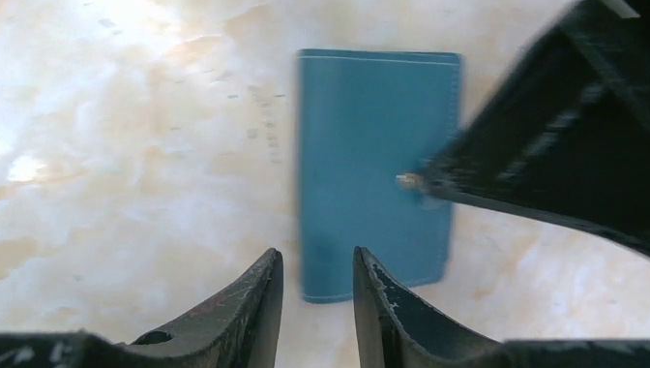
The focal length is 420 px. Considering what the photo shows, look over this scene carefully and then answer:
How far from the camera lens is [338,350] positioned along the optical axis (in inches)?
8.06

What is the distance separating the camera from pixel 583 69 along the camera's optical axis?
115mm

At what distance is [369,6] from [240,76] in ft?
0.202

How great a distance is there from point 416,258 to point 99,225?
141 millimetres

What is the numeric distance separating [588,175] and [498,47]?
0.346 ft

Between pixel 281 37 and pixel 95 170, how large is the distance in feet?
0.281

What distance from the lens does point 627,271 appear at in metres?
0.278

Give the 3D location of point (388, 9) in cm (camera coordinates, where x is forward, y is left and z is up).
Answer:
(17.9, -2.7, 7.4)

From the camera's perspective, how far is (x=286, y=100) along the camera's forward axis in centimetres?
17.1

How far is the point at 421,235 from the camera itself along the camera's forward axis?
0.668ft

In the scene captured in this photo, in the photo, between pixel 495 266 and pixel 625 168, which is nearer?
pixel 625 168

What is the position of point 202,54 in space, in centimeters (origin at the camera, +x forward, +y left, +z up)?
(15.7, 4.5, 4.8)

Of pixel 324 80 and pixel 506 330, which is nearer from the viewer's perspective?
pixel 324 80

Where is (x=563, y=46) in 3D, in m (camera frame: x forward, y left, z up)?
(0.118, -0.067, 0.039)

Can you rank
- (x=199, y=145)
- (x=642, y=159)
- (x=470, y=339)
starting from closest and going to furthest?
(x=470, y=339) → (x=642, y=159) → (x=199, y=145)

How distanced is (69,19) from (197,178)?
67 mm

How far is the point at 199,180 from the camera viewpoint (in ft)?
0.542

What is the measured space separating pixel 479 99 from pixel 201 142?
0.133 metres

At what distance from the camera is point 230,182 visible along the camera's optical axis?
0.556 feet

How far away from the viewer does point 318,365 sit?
0.203 meters

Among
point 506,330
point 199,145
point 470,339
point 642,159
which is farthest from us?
point 506,330

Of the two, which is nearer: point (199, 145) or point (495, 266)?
point (199, 145)

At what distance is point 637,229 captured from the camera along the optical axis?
0.105m
